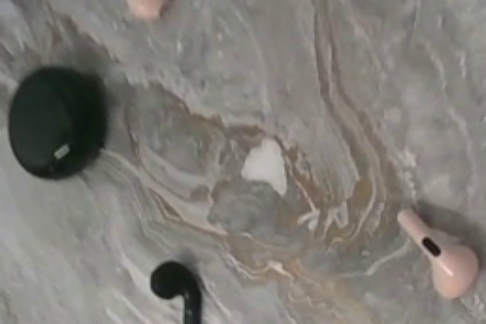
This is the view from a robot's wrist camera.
Input: If someone behind the camera can't find the round black disc, should I say check to the right or left of the pale pink earbud seen at (454, 262)?
Output: left
Input: If the photo were read like a map with north at the top, which of the pale pink earbud seen at (454, 262) or the round black disc would be further south?
Output: the pale pink earbud
Input: Would the round black disc be in the half of this photo touching the neighbouring image if the neighbour went on the left?
Output: yes
